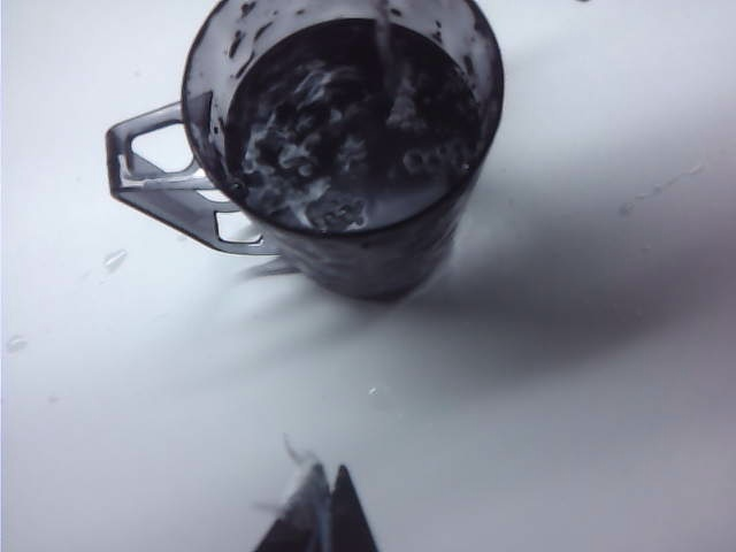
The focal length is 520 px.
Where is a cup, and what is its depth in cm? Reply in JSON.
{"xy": [376, 263], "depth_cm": 14.2}
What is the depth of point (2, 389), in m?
0.21
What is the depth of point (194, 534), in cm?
19.4
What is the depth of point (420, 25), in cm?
14.3
